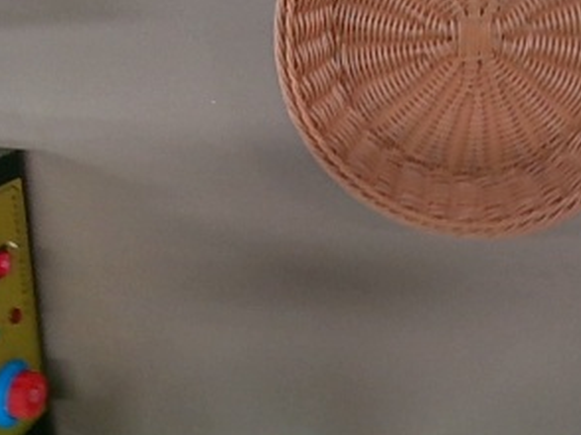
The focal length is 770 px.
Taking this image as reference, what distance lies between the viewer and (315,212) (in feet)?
2.154

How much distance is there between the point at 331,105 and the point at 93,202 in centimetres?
23.9

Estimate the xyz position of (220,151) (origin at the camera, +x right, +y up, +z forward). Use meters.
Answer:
(-0.057, 0.056, 0.658)

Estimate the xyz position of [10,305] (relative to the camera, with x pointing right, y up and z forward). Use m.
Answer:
(-0.235, -0.075, 0.690)

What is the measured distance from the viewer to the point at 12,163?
2.227 feet

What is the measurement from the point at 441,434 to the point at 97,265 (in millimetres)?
349

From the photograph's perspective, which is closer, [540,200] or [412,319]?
[540,200]

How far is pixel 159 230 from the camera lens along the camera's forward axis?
0.695 metres

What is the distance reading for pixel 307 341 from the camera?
2.288 ft

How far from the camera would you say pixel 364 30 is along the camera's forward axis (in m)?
0.588

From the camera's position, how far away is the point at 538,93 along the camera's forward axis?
1.877 ft

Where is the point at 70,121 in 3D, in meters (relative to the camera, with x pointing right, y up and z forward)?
(-0.184, 0.081, 0.680)

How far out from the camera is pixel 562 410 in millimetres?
663

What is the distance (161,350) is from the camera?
28.89 inches

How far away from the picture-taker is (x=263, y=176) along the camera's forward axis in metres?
0.657

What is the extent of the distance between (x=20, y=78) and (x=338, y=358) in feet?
1.195

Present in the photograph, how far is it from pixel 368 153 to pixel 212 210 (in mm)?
155

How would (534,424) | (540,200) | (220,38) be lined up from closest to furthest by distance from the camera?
1. (540,200)
2. (220,38)
3. (534,424)

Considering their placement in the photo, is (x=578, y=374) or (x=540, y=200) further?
(x=578, y=374)

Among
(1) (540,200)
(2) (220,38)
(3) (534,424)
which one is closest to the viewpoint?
(1) (540,200)

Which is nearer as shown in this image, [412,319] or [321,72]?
[321,72]

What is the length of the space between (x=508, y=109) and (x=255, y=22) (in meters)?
0.212

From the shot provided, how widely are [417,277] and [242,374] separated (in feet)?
0.632
